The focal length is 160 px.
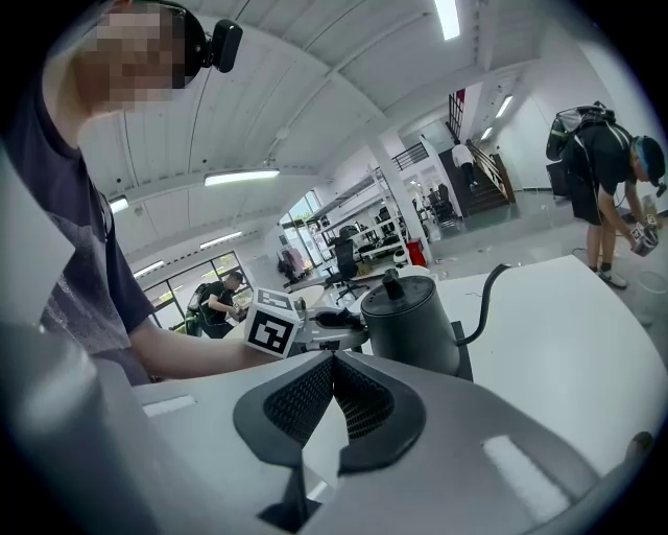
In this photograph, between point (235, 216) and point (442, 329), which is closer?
point (442, 329)

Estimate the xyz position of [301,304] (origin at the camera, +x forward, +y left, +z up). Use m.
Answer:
(0.252, 0.055, -0.055)

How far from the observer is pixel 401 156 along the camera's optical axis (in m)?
6.115

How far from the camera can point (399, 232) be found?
240.1 cm

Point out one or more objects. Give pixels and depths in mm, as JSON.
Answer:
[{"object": "kettle", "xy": [409, 319], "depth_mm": 163}]

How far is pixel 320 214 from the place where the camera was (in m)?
3.511

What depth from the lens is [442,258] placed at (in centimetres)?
249.0

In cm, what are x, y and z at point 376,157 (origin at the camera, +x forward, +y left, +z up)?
(251.3, -77.3, 210.8)

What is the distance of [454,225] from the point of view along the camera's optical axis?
3.175m

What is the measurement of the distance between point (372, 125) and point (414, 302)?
3437 millimetres

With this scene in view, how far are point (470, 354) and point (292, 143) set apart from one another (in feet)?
10.090

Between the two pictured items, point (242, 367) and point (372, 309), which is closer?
point (372, 309)

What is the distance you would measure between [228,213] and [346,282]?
3.151 meters

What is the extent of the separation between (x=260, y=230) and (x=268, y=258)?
994 mm

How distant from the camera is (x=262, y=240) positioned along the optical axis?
194.65 inches

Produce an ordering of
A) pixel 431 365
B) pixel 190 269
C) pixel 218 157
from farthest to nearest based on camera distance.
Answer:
pixel 190 269, pixel 218 157, pixel 431 365

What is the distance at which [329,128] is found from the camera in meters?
2.091

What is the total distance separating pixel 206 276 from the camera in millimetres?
4066
